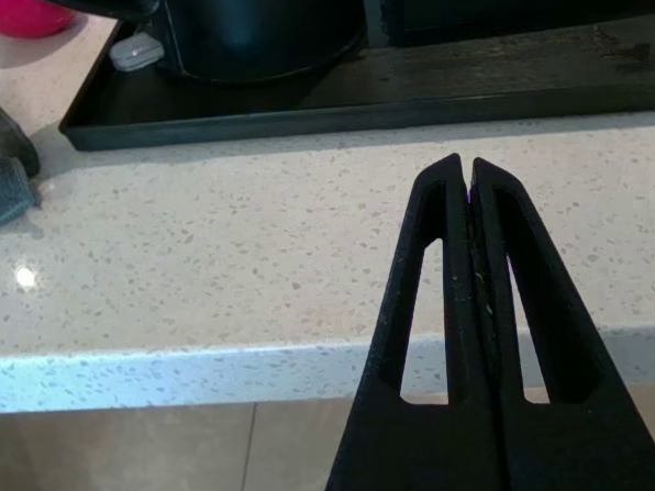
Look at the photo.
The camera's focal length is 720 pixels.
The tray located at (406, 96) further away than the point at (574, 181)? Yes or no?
yes
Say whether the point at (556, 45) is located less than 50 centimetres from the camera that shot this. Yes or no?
yes
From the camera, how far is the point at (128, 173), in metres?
0.379
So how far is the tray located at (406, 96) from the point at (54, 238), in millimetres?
194
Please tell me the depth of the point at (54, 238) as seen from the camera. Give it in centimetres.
34.9
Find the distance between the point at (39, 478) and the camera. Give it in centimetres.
123.4
